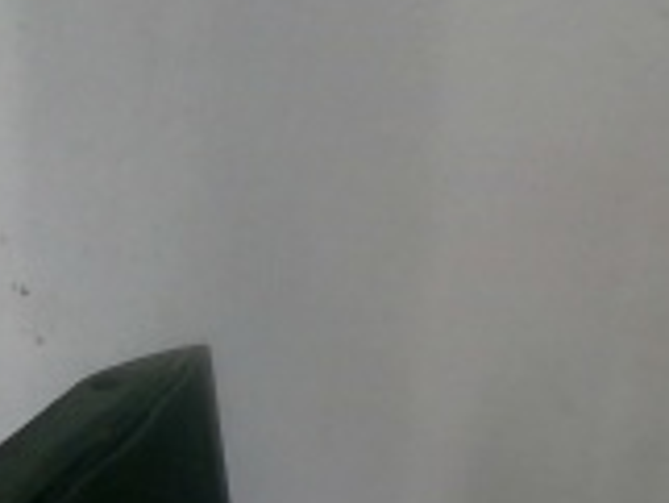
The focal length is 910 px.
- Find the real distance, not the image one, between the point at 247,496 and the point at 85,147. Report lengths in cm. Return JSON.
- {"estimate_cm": 8.2}
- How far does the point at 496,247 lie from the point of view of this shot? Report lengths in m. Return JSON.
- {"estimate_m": 0.186}
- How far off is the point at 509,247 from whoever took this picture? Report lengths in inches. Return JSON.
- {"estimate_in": 7.3}
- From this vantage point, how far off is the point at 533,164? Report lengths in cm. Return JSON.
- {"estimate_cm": 18.1}
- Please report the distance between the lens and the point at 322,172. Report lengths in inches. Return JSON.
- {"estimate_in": 7.6}
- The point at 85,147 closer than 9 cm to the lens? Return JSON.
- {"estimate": false}
